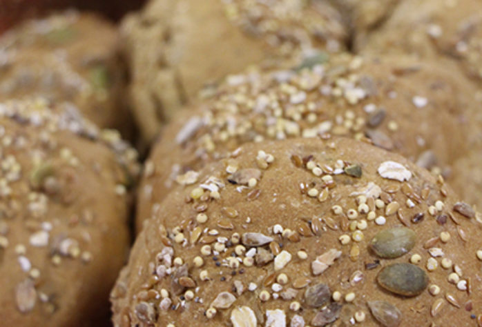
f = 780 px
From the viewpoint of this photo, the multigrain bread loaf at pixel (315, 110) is 226 mm away.
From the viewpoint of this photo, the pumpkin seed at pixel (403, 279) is 174 mm away.
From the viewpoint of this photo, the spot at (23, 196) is 229 mm away.
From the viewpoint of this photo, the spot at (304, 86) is 231 mm away.
